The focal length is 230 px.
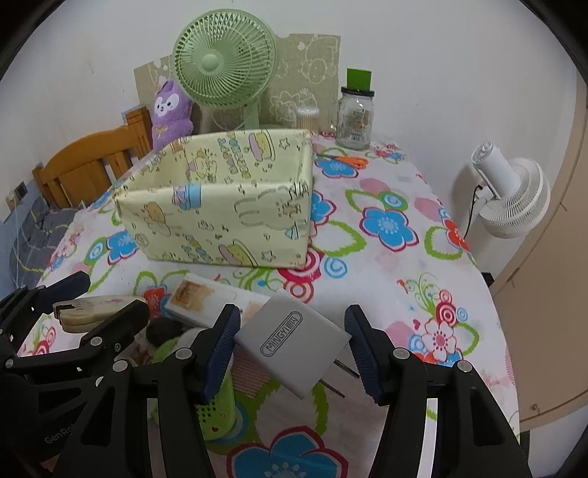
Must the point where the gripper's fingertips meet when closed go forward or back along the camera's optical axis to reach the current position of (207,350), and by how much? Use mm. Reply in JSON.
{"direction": "back", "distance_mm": 52}

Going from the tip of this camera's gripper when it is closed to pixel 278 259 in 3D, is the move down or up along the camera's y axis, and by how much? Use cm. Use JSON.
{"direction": "up", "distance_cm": 2.9}

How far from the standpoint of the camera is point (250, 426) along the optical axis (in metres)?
0.130

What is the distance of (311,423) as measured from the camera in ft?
0.433

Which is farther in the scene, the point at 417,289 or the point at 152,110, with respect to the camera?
the point at 152,110

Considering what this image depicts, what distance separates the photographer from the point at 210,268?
0.765ft

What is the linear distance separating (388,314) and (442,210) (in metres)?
0.228

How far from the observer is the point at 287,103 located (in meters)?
0.510

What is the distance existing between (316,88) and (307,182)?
0.484 metres

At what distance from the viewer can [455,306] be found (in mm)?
191

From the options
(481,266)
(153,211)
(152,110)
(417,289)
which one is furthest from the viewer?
(481,266)

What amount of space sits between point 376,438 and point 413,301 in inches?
5.29

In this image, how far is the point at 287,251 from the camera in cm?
20.6

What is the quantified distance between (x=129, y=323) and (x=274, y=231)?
0.434ft

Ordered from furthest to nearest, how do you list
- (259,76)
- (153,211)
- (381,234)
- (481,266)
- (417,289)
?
(481,266)
(259,76)
(381,234)
(417,289)
(153,211)

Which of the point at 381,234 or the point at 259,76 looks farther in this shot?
the point at 259,76

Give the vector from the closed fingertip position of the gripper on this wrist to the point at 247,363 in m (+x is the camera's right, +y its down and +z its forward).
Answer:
(-0.037, 0.054, 0.037)

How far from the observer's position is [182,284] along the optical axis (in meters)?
0.194

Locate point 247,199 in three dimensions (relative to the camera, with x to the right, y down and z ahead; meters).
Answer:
(-0.034, -0.040, 0.166)

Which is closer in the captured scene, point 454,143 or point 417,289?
point 417,289

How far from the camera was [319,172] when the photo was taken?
375mm

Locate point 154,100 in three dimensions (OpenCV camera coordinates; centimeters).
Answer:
(-42.0, -46.0, 47.7)

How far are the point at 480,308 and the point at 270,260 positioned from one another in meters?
0.243

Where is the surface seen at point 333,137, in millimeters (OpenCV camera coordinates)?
(103, -289, 513)

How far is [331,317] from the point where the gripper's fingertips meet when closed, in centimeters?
7.6

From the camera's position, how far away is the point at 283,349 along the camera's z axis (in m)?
0.097
